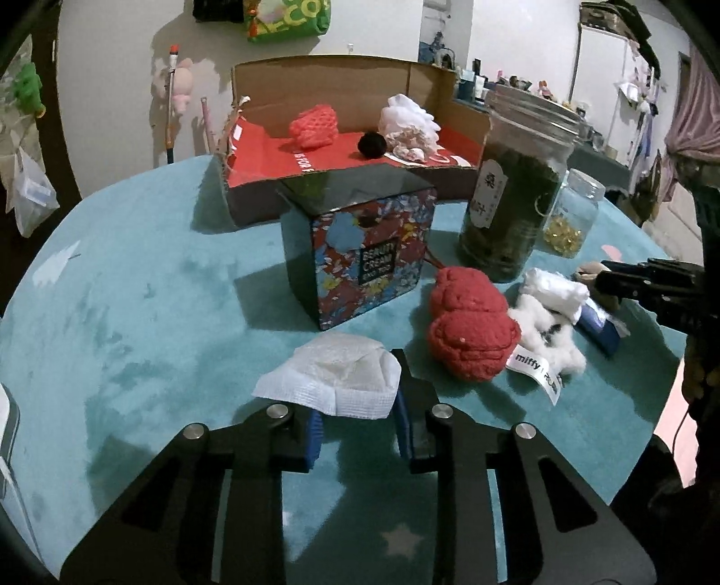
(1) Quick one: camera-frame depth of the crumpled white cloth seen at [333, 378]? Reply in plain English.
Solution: Close to 93 millimeters.
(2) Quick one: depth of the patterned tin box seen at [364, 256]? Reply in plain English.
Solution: Close to 125 millimeters.
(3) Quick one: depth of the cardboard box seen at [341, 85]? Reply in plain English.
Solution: Close to 353 millimeters.
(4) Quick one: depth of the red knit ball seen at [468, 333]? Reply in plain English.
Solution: Close to 110 millimeters.
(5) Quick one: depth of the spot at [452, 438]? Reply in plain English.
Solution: Close to 65 millimeters.
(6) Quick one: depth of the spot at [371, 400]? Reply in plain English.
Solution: Close to 89 millimeters.
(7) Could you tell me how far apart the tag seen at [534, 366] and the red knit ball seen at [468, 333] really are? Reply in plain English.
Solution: Somewhere around 36 millimeters.
